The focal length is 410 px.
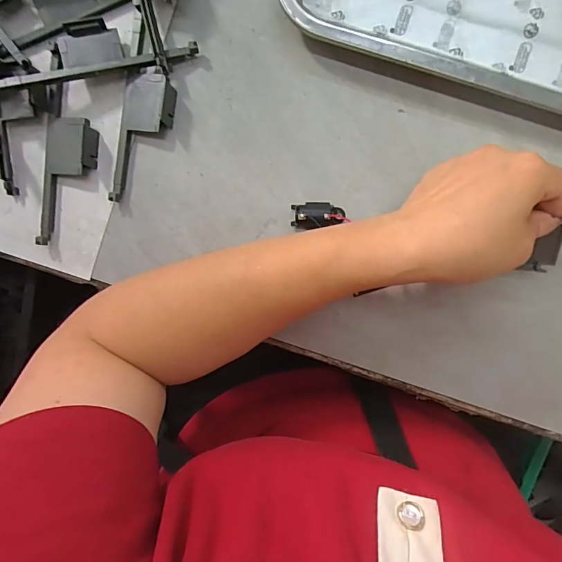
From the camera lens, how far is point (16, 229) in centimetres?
31.0

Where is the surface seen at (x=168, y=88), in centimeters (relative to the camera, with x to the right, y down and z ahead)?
(-7.9, -13.5, 29.1)

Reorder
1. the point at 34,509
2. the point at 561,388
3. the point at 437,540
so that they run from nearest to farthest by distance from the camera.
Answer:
the point at 34,509 → the point at 437,540 → the point at 561,388

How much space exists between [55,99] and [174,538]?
0.29 metres

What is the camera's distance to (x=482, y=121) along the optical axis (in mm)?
288

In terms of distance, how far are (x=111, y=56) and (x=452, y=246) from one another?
26.0 centimetres

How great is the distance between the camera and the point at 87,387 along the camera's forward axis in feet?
0.70

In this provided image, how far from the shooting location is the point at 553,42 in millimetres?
284

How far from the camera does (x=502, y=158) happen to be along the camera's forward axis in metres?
0.22

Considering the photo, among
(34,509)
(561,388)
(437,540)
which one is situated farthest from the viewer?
(561,388)

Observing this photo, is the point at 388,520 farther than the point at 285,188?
No

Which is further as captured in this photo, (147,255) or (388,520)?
(147,255)

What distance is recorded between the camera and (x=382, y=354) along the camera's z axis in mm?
295

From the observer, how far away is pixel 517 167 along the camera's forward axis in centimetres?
21.6

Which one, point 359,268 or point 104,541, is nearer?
point 104,541

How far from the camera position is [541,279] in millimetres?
284

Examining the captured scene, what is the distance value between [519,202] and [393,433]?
0.17m

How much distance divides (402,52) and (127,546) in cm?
30.7

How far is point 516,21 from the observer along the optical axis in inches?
11.18

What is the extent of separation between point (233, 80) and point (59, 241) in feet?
0.56

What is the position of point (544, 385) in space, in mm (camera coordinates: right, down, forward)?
(183, 73, 288)

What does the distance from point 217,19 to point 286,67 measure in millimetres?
61

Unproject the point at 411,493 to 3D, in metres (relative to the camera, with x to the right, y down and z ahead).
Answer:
(0.069, 0.112, 0.218)
